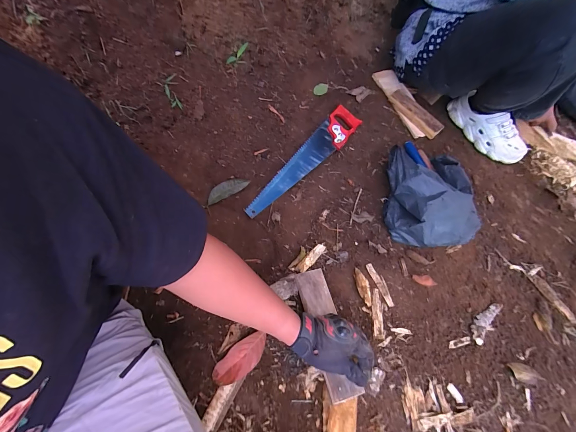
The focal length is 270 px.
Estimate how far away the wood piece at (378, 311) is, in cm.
59.7
